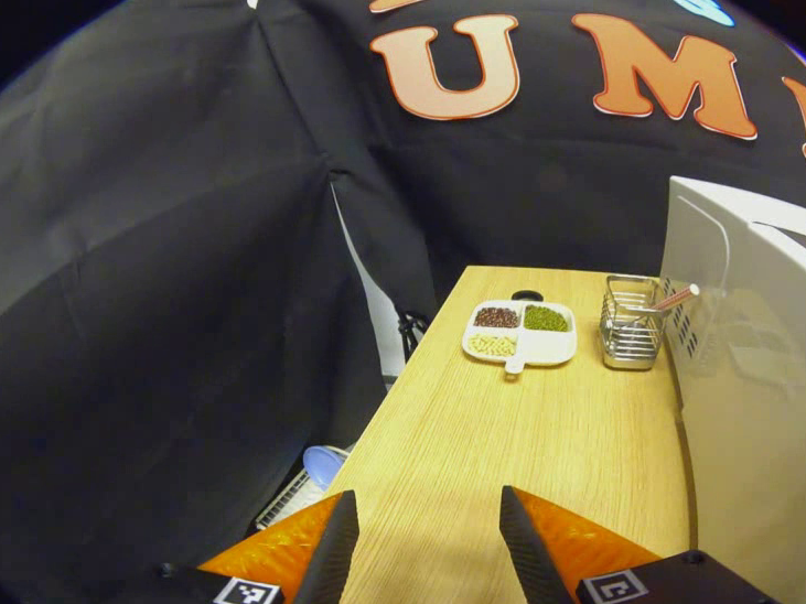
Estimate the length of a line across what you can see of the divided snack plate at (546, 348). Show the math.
Real span ~ 15.9 cm
Edges: (465, 330), (576, 334)
Span in pixels = sqrt((576 - 465)**2 + (334 - 330)**2) = 111 px
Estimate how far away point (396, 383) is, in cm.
44.4
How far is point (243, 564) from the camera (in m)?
0.078
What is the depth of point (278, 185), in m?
0.601
